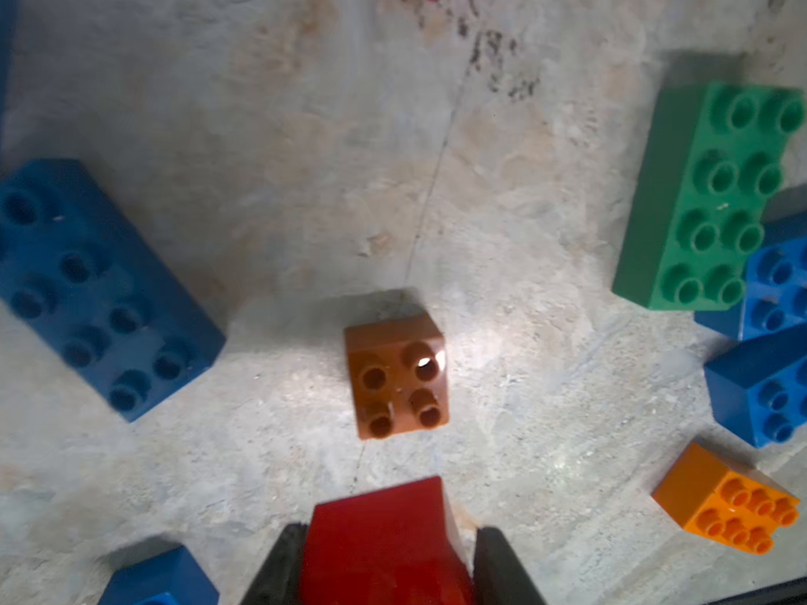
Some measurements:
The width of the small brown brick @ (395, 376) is 0.030 m.
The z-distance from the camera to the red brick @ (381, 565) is 0.082 m.
